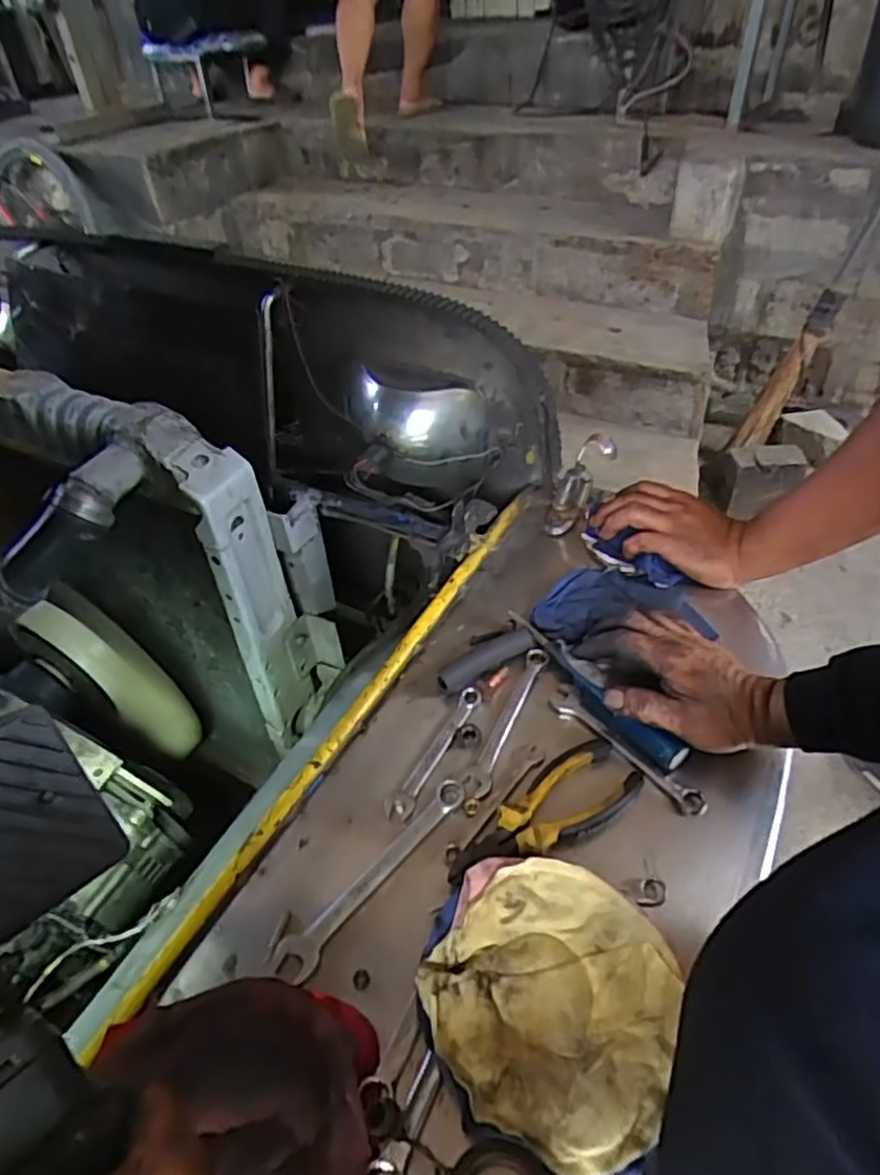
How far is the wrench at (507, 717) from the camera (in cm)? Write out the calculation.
Edge pixels: (543, 651), (470, 801)
True span parallel to the image plane ≈ 13.5 cm
Apparent span = √((543 - 470)² + (801 - 651)²) = 167 px
Focal length ≈ 690 px
Depth = focal length × true span / apparent span = 690 × 13.5 / 167 = 55.8 cm
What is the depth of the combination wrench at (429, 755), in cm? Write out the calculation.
Edge pixels: (479, 689), (391, 819)
True span parallel to the image plane ≈ 12.3 cm
Apparent span = √((479 - 391)² + (819 - 689)²) = 157 px
Depth = focal length × true span / apparent span = 690 × 12.3 / 157 = 54.1 cm
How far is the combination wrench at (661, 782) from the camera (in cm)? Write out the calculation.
Edge pixels: (557, 697), (703, 813)
True span parallel to the image plane ≈ 14.5 cm
Apparent span = √((703 - 557)² + (813 - 697)²) = 186 px
Depth = focal length × true span / apparent span = 690 × 14.5 / 186 = 53.8 cm
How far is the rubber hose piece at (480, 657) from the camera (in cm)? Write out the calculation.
Edge pixels: (439, 685), (529, 632)
True span parallel to the image plane ≈ 9.0 cm
Apparent span = √((529 - 439)² + (685 - 632)²) = 104 px
Depth = focal length × true span / apparent span = 690 × 9.0 / 104 = 59.7 cm
